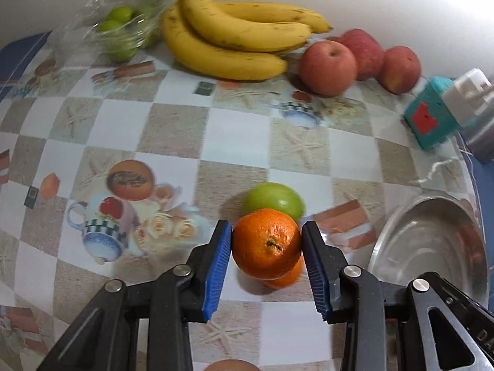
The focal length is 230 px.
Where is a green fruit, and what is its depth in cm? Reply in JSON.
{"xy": [269, 194], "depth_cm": 18.0}
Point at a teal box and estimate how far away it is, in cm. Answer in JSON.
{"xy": [432, 124], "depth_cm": 25.7}
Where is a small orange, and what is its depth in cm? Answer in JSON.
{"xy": [267, 241], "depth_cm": 11.0}
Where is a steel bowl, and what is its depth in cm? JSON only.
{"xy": [430, 234], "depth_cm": 22.6}
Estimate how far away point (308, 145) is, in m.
0.247
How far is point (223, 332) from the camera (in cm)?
15.4
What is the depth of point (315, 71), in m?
0.254
